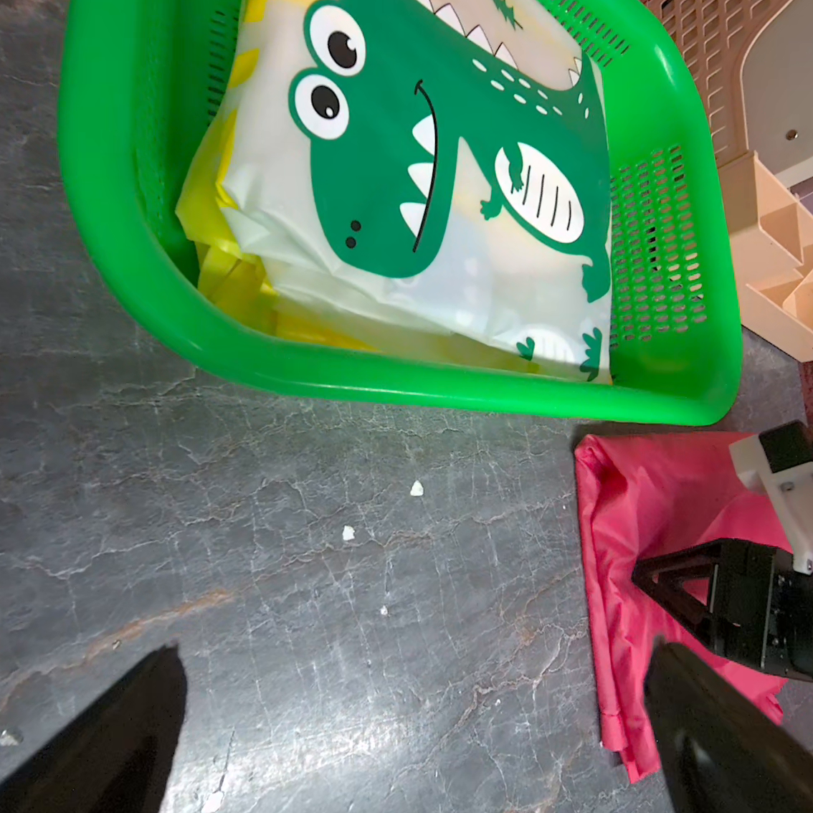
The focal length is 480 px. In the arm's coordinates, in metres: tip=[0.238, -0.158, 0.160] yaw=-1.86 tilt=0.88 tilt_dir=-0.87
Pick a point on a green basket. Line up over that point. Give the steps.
Green basket: pixel (151, 21)
Where the gripper would land: (229, 584)
Error right in the image ~ -0.059 m
Error up in the image ~ 0.175 m
Image right, in the arm's axes = (cos(yaw), sin(yaw)) = (cos(-1.86), sin(-1.86)) = (-0.285, -0.958)
Image up, in the arm's axes = (-sin(yaw), cos(yaw)) = (0.958, -0.285)
Move = error right * image right + error up * image up = -0.059 * (-0.285, -0.958) + 0.175 * (0.958, -0.285) = (0.184, 0.007) m
New position = tip + move = (0.238, -0.158) + (0.184, 0.007) = (0.422, -0.151) m
Distance to move = sqrt(0.184**2 + 0.007**2) = 0.184 m
Lined up before the move (within 0.02 m)? 0.184 >= 0.02, so no
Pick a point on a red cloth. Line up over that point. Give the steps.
Red cloth: pixel (662, 493)
Where the gripper would land: (229, 584)
Error right in the image ~ 0.317 m
Error up in the image ~ 0.044 m
Image right, in the arm's axes = (cos(yaw), sin(yaw)) = (cos(-1.86), sin(-1.86)) = (-0.285, -0.958)
Image up, in the arm's axes = (-sin(yaw), cos(yaw)) = (0.958, -0.285)
Move = error right * image right + error up * image up = 0.317 * (-0.285, -0.958) + 0.044 * (0.958, -0.285) = (-0.048, -0.316) m
New position = tip + move = (0.238, -0.158) + (-0.048, -0.316) = (0.190, -0.474) m
Distance to move = sqrt((-0.048)**2 + (-0.316)**2) = 0.320 m
Lined up before the move (within 0.02 m)? 0.320 >= 0.02, so no
